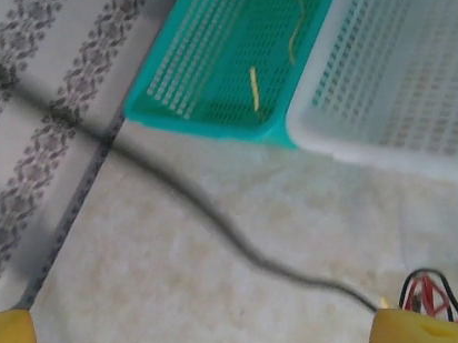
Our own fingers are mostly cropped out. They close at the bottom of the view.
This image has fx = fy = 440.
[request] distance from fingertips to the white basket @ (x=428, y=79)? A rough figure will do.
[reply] 44 cm
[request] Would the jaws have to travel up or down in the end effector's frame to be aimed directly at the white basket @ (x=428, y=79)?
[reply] down
